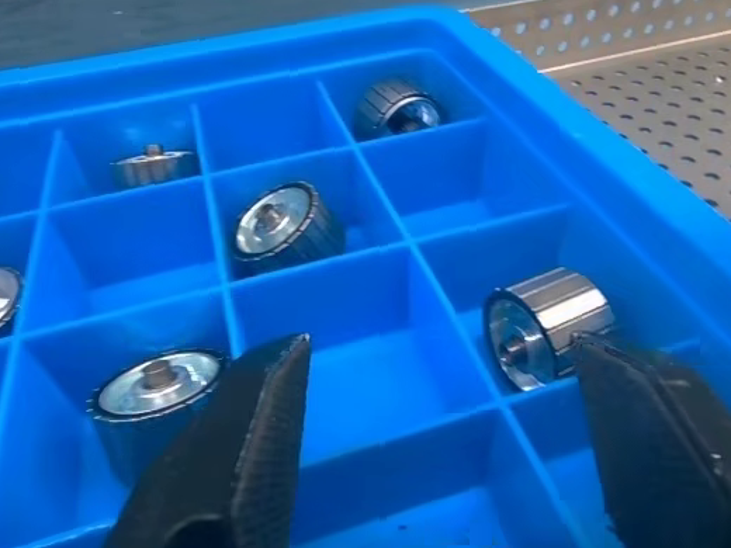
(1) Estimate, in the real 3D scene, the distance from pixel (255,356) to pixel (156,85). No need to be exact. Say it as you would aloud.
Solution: Sixteen centimetres.
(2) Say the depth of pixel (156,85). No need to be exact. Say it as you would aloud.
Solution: Twenty-one centimetres.
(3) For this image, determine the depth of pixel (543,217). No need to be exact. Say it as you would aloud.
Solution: Fifteen centimetres.
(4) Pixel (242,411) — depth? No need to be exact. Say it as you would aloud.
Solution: Seven centimetres.
